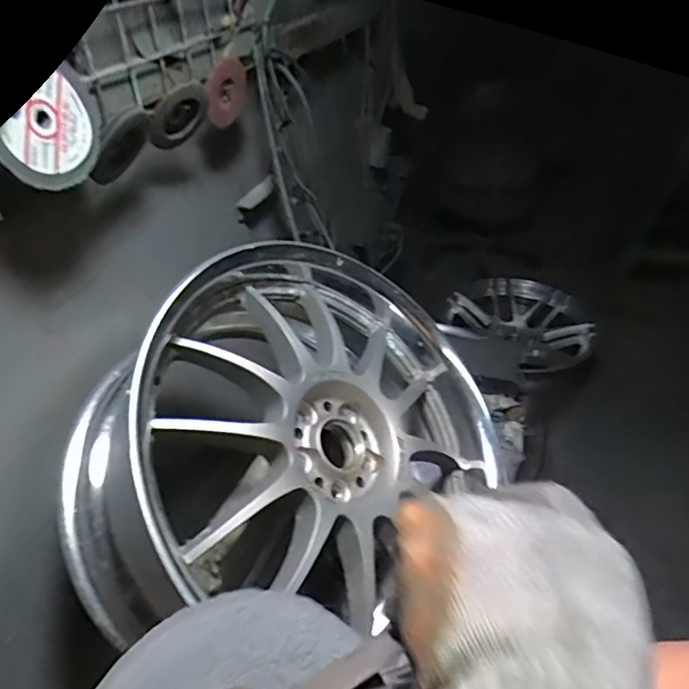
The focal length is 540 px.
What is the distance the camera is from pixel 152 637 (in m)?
0.27

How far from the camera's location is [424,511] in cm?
22.6

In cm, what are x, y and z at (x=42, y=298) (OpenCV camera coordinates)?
(-36.0, -5.5, 64.8)

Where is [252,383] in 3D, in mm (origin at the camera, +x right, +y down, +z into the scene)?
(-97, 41, 571)

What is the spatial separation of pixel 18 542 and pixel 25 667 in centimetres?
15.6

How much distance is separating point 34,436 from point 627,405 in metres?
1.43

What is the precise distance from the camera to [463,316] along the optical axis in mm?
1726

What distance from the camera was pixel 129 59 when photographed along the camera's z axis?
0.61 metres

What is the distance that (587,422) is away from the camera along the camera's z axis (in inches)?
61.48

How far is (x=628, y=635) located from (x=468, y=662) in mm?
58

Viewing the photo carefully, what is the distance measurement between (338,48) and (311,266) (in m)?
0.64

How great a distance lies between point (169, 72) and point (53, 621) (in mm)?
731

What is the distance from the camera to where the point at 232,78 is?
2.447ft

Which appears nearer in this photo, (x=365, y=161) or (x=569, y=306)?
(x=365, y=161)

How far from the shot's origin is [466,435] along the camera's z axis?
0.76 meters

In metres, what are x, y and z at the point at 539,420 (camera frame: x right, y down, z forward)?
(0.559, 0.218, 1.558)

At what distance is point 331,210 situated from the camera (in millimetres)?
1332

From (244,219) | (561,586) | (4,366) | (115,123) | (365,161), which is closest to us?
(561,586)

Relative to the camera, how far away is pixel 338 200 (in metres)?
1.33

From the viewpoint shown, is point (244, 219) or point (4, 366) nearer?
point (4, 366)

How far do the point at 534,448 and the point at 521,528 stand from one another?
58.22 inches

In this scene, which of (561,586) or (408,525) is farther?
(408,525)

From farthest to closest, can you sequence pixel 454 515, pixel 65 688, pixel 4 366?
pixel 65 688, pixel 4 366, pixel 454 515
